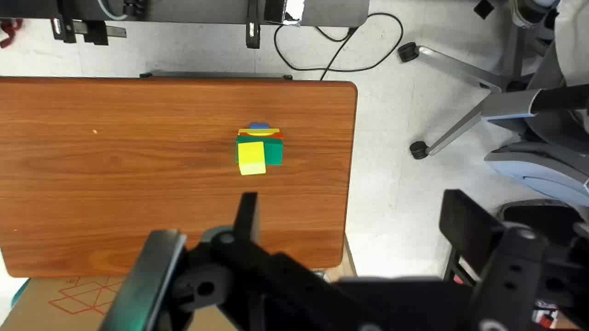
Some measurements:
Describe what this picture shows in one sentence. A black gripper reaches over a brown wood-look surface with a small group of colourful blocks on it, with a pale floor and a chair base to the right.
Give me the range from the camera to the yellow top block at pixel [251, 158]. 371 millimetres
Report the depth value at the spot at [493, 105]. 793 millimetres
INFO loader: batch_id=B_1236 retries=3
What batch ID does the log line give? B_1236
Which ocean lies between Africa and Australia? The Indian Ocean lies between Africa and Australia.
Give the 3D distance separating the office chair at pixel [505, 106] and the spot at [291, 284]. 832 millimetres
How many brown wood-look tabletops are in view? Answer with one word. One
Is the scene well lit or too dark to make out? The scene is well lit and easy to make out.
